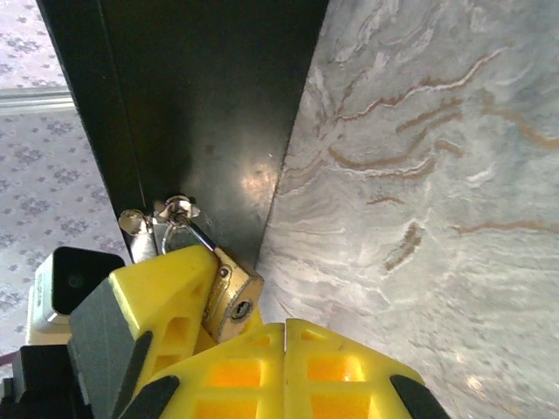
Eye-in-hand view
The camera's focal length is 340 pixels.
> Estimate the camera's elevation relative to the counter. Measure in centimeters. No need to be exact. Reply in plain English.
The camera is at 7 centimeters.
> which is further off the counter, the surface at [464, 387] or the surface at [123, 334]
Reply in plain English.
The surface at [123, 334] is higher.
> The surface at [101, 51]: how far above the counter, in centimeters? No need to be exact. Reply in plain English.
Its height is 7 centimeters.
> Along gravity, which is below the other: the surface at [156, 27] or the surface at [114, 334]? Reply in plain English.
It's the surface at [156, 27].
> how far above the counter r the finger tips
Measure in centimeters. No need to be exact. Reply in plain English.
The tips are 4 centimeters up.
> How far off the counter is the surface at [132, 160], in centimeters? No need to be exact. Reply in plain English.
Its height is 7 centimeters.
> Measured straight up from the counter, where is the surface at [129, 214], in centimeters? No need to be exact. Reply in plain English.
It's 8 centimeters up.
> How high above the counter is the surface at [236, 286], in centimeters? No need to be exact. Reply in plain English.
Its height is 4 centimeters.
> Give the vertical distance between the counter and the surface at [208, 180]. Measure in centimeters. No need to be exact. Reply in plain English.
Its height is 4 centimeters.
